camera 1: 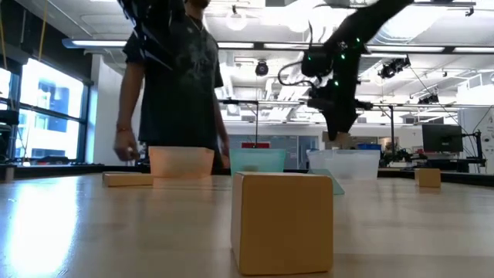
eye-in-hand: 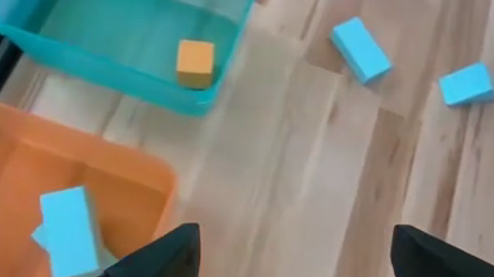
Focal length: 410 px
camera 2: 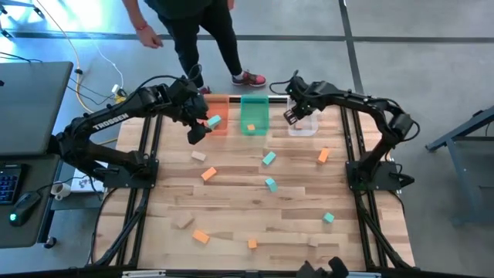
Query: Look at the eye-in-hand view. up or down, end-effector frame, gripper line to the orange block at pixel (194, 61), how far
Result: 2.9 cm up
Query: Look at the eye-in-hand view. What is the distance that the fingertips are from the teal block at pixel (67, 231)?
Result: about 22.2 cm
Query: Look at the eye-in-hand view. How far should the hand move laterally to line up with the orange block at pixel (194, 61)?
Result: 7.1 cm to the left
